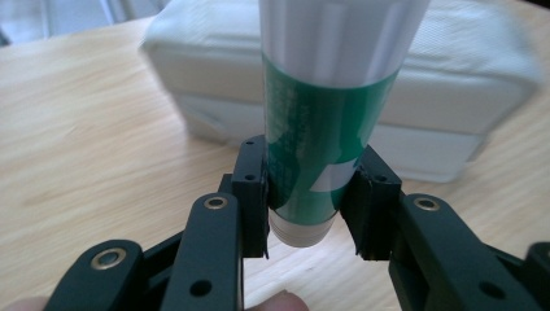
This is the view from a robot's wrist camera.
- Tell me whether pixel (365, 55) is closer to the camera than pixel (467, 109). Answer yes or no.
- yes
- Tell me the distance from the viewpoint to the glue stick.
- 5.5 centimetres
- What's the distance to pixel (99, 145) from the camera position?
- 21.8 centimetres
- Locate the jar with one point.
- This image doesn't seem to have a jar in it.
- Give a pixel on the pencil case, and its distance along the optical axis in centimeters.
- (448, 110), 14.3 centimetres
